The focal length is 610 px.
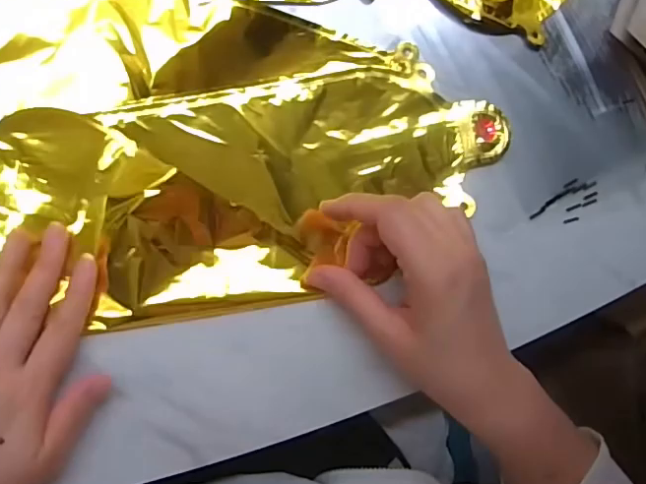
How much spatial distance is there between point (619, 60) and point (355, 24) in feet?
0.732

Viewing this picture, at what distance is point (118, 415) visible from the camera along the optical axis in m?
0.334

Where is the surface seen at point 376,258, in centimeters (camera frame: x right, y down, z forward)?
(3.2, 0.9, 36.1)

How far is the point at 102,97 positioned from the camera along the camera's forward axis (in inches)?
13.57

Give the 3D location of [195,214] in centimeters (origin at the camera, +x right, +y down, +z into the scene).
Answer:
(-7.4, -1.6, 34.6)

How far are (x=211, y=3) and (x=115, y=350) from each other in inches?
8.73

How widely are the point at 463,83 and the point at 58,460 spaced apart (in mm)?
352

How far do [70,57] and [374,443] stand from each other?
40.4 cm

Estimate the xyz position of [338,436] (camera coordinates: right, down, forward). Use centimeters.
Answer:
(1.7, 16.9, 51.1)

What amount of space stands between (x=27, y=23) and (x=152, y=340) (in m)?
0.216

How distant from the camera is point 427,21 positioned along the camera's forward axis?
40.3 cm

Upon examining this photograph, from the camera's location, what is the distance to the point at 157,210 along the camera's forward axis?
0.341 m

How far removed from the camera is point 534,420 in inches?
12.90

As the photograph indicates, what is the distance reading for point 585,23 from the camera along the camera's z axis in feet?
1.404

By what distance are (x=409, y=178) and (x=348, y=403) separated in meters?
0.146

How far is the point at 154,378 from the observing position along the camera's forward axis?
1.114ft

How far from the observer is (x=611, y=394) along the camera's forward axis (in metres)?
0.767

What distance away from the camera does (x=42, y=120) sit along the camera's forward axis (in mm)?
338
